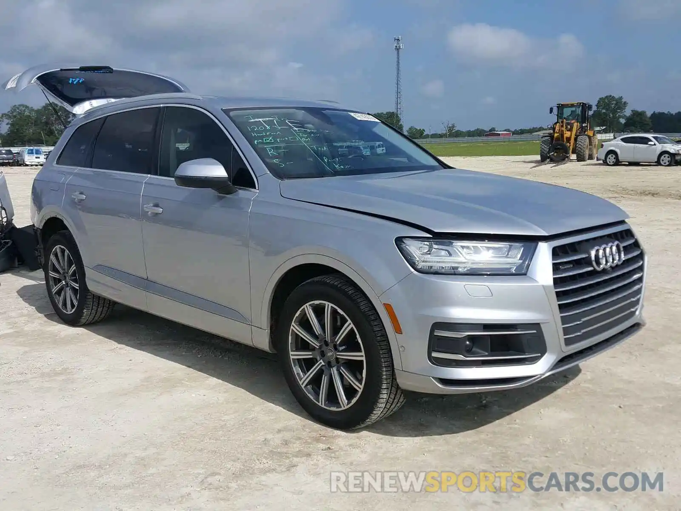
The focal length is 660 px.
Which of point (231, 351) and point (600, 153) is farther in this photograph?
point (600, 153)

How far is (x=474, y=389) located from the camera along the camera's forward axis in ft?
10.5

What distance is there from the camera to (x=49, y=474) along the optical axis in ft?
10.7

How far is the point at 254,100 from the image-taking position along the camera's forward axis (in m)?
4.65

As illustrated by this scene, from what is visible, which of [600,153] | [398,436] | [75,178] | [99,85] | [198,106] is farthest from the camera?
[600,153]

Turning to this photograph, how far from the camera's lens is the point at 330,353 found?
11.8 feet

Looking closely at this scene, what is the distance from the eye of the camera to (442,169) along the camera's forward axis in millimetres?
4781

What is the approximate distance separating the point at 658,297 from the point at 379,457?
4092mm

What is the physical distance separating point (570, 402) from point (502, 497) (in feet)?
3.97

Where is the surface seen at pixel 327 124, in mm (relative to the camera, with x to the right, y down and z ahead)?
(-90, -914, 4590)

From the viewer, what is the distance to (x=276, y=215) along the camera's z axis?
377 cm

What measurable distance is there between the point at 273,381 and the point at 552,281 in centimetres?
209

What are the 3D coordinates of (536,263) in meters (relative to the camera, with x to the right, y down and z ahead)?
(0.93, 0.04, 3.13)

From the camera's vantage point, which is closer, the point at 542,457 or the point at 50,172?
the point at 542,457

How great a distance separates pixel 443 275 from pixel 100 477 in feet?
6.31

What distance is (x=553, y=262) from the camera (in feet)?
10.4

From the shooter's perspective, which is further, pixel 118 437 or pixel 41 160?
pixel 41 160

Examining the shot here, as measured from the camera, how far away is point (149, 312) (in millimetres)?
4980

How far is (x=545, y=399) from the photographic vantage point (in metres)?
4.02

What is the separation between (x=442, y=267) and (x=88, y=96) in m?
5.36

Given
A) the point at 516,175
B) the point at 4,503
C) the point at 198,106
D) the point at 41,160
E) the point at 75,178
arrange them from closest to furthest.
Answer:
1. the point at 4,503
2. the point at 198,106
3. the point at 75,178
4. the point at 516,175
5. the point at 41,160

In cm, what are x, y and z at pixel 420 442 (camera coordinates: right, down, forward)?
(43, 99, 351)

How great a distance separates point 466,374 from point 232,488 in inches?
48.1
